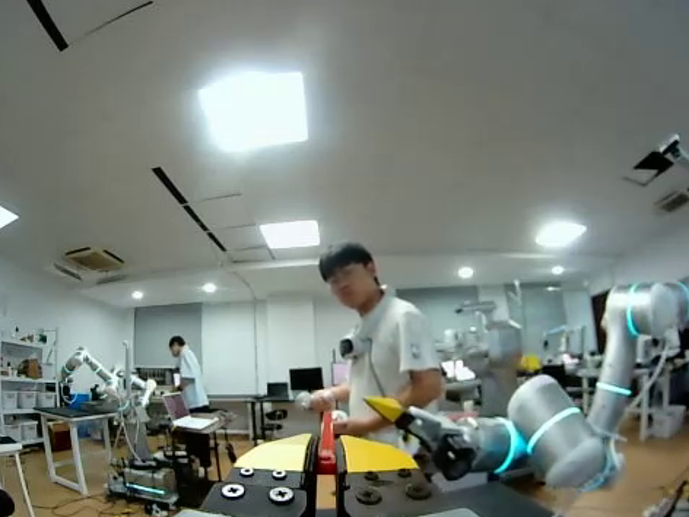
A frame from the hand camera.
By how much does the camera's distance to the point at [292, 129] exceed its distance to the point at [478, 485]? No need to be exact.
Depth difference is 4 ft.
By how much does the camera's distance to the point at [457, 228] exceed its distance to the point at [381, 148]? No need to be exact.
Depth difference is 5 ft.
By how much does the camera's distance to the point at [523, 260] exceed its distance to the point at [210, 104]? No need to be exact.
Depth difference is 10 ft.
Find the distance between the point at [580, 253] and the camera. No need to be exact.
Its depth is about 15 ft.
Straight-line distance, the point at [210, 104] to the point at [381, 148]? No need to be exact.
Close to 4 ft.
how far away is the point at [523, 260] from the point at [580, 253]
No need to be exact.
Around 5 ft, point to point.
Estimate how far the point at [478, 485] lies from the point at [292, 129] in the physical scene. No need to be exact.
Roughly 7 ft in a straight line.
